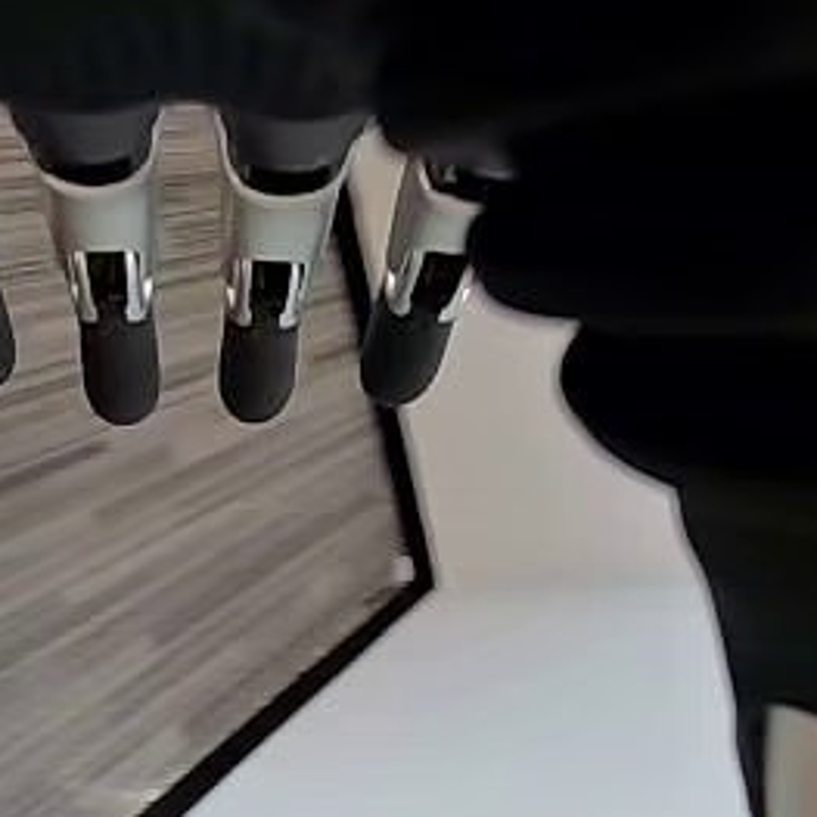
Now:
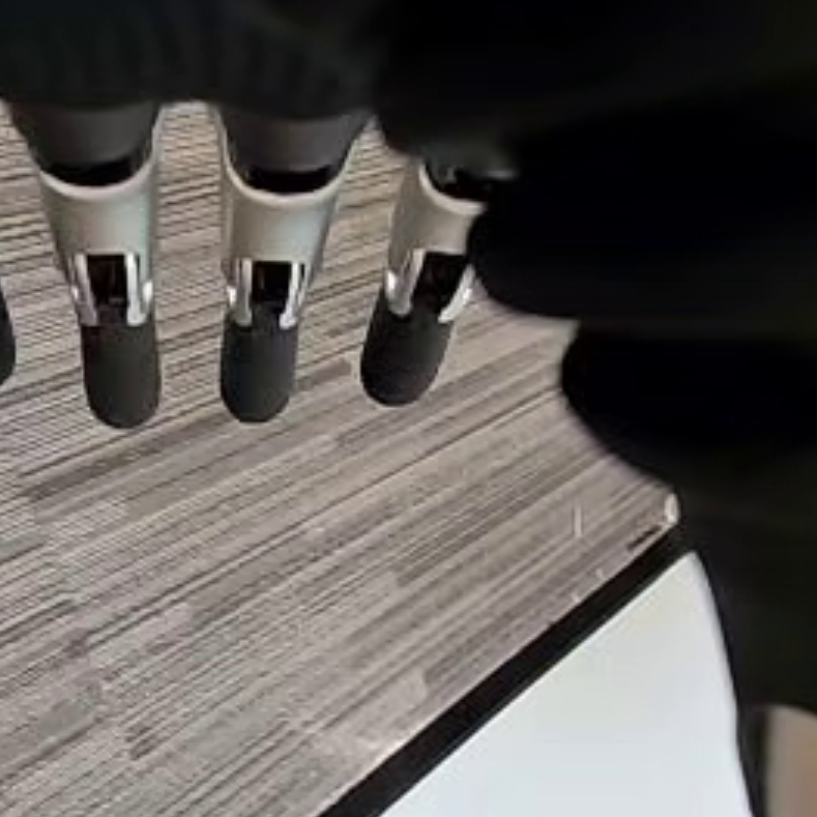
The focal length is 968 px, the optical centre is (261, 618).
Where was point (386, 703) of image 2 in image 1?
[145, 756]
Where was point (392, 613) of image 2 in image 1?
[151, 672]
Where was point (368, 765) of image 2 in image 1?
[127, 816]
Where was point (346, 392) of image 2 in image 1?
[107, 468]
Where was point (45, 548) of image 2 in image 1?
out of view
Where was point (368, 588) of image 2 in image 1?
[125, 651]
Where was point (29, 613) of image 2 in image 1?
out of view
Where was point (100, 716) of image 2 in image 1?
out of view
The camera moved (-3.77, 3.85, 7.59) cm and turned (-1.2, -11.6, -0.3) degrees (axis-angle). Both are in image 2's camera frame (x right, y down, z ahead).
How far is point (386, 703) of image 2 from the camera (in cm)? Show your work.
Match in image 1: (145, 756)
Lens distortion: small
Without the rotation = (145, 756) rotated by (1.2, 11.6, 0.3) degrees = (341, 735)
Parallax in x = 341 - 386 = -45 px
Pixels from centre = 341 - 261 = 80 px
Depth = (focal length · move right - pixels from centre · move ahead) / parallax = (968 · (-3.77) - 80 · 7.59) / (-45) = (-3649.36 - 607.2) / (-45) = -4256.56 / (-45) = 94.6 cm
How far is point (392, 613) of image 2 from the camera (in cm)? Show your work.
Match in image 1: (151, 672)
Lens distortion: small
Without the rotation = (151, 672) rotated by (1.2, 11.6, 0.3) degrees = (347, 651)
Parallax in x = 347 - 392 = -45 px
Pixels from centre = 347 - 261 = 86 px
Depth = (focal length · move right - pixels from centre · move ahead) / parallax = (968 · (-3.77) - 86 · 7.59) / (-45) = (-3649.36 - 652.74) / (-45) = -4302.1 / (-45) = 95.6 cm
